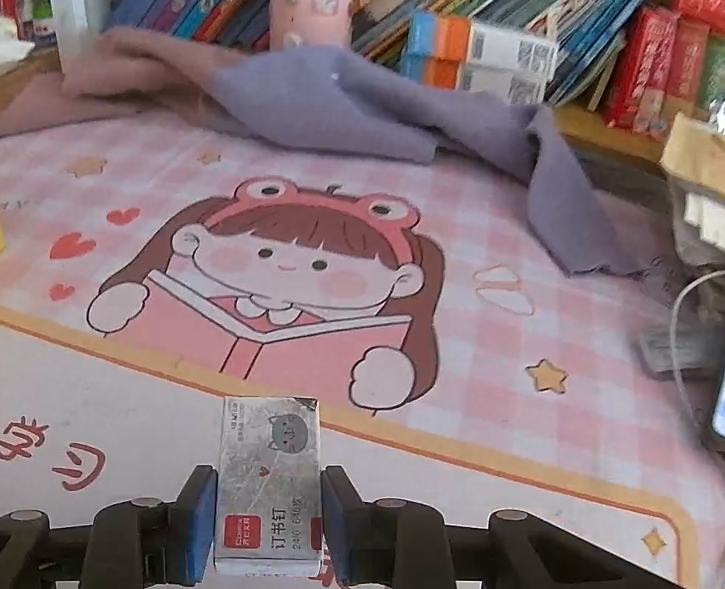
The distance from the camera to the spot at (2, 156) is 45.8 cm.
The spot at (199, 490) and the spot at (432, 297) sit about 24.9 cm from each other.
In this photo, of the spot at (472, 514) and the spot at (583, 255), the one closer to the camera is the spot at (472, 514).
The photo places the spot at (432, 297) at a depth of 34.4 cm.
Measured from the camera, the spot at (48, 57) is 59.7 cm away.
